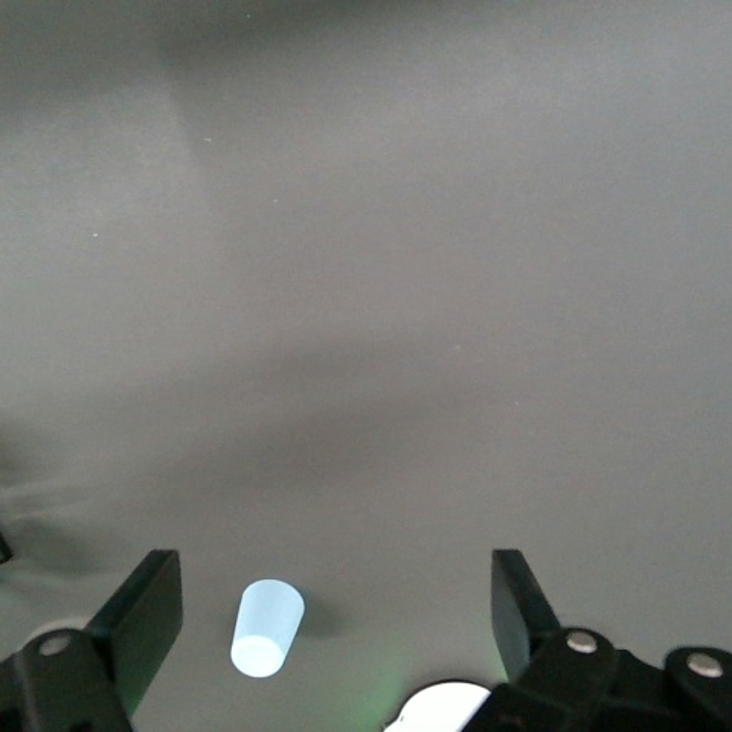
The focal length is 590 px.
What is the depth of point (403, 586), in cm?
69.2
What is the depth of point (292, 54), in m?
0.514
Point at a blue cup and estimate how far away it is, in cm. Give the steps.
Pixel: (266, 627)
Edge pixels: (249, 676), (281, 581)
Size in pixels = √((281 − 249)² + (676 − 581)²) = 100 px
Real size ≈ 10.6 cm
Depth = focal length × real size ÷ size in pixels = 590 × 10.6 ÷ 100 = 62.5 cm
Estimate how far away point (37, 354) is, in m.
0.622
